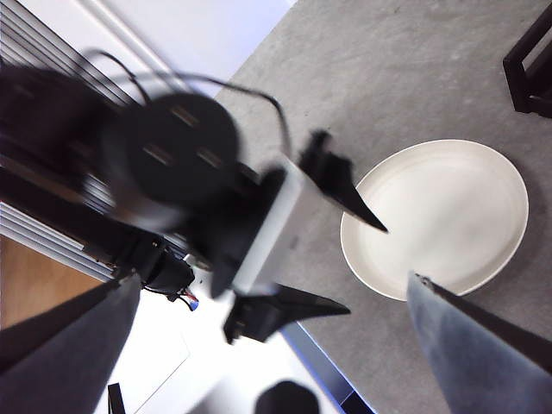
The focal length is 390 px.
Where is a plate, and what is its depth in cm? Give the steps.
Position in the image: (436, 216)
Edge pixels: (340, 228), (529, 209)
Size in the image = √((529 - 340)² + (228 - 209)²) = 190 px
Real size ≈ 19.9 cm
Depth = focal length × real size / size in the image = 390 × 19.9 / 190 = 40.8 cm
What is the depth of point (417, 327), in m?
0.127
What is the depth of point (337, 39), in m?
0.748
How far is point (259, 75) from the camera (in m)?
0.856
